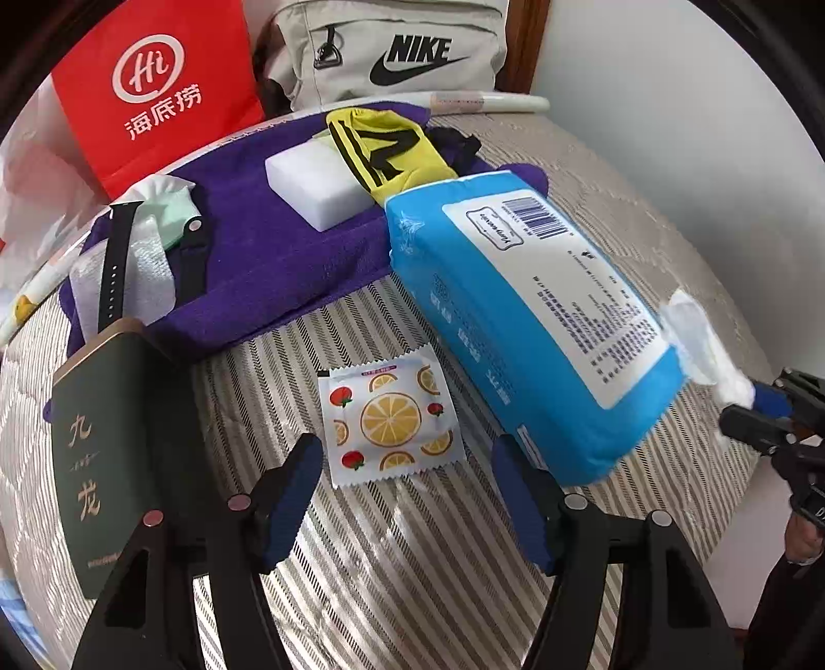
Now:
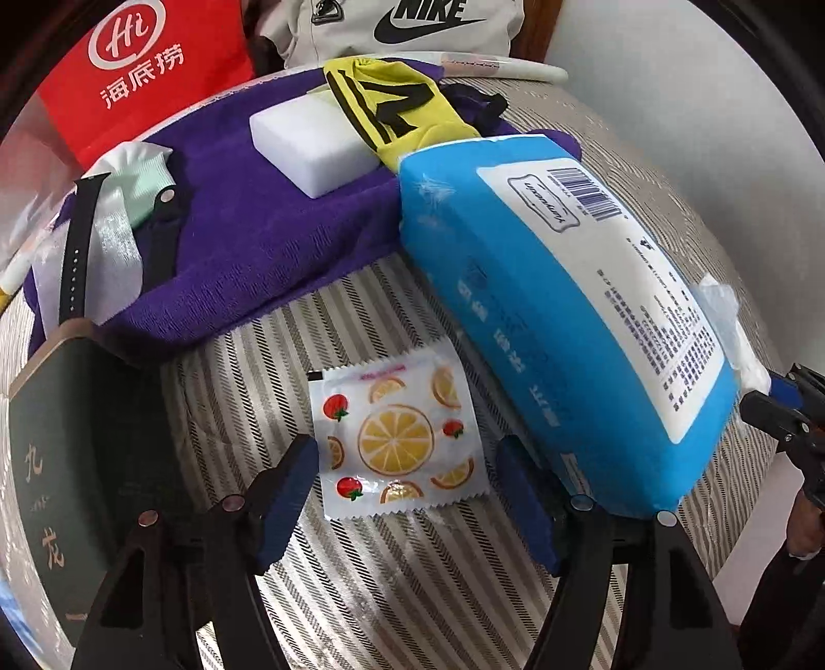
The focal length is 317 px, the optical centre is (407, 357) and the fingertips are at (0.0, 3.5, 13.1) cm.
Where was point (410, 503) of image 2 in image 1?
[404, 468]
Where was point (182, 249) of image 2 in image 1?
[209, 272]
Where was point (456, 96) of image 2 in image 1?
[439, 138]
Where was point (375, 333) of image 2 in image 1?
[372, 339]
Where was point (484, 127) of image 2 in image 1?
[462, 165]
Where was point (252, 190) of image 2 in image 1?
[268, 225]
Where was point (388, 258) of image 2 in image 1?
[382, 280]
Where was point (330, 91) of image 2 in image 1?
[332, 139]
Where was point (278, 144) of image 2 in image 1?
[289, 185]
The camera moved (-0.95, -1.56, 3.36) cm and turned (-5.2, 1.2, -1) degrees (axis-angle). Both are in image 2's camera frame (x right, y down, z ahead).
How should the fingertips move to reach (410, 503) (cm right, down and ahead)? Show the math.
Same point in image 1: (404, 468)
Lens distortion: small
Without the rotation = (404, 468) rotated by (5.2, -1.2, 1) degrees = (396, 437)
Shift in y = 437 - 503 = -66 px
Pixels from centre = 437 - 357 = 80 px
Depth = (focal length * move down - pixels from centre * move ahead) / shift = (317 * (-1.56) - 80 * 3.36) / (-66) = (-494.52 - 268.8) / (-66) = -763.32 / (-66) = 11.6 cm
Right of the camera: about 0.1 cm
Down from the camera: about 5.8 cm
From the fingertips = (right, down, depth) - fingertips = (0.1, 5.8, 11.6) - (0.0, 3.5, 13.1) = (0.1, 2.3, -1.5) cm
Between the fingers? no
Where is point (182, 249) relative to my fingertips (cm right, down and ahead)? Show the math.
Same point in image 1: (209, 272)
Lens distortion: too large to triangulate
Estimated depth: about 14.4 cm
Right of the camera: about -13.3 cm
Down from the camera: about -6.3 cm
From the fingertips = (right, down, depth) - fingertips = (-13.3, -6.3, 14.4) - (0.0, 3.5, 13.1) = (-13.3, -9.8, 1.3) cm
Between the fingers? no
